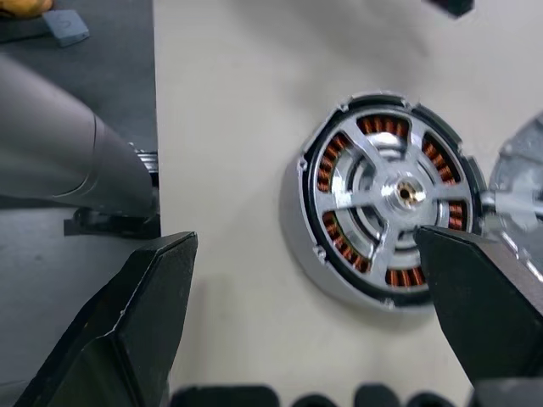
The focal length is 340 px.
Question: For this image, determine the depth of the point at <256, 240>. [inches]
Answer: 5.4

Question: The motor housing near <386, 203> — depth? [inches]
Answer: 5.3

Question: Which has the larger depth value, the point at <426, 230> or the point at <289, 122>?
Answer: point at <289, 122>

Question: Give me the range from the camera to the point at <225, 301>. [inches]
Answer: 5.0

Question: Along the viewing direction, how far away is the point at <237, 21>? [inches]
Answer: 6.4

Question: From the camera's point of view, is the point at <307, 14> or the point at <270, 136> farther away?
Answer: point at <307, 14>

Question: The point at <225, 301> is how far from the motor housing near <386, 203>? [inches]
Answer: 2.9

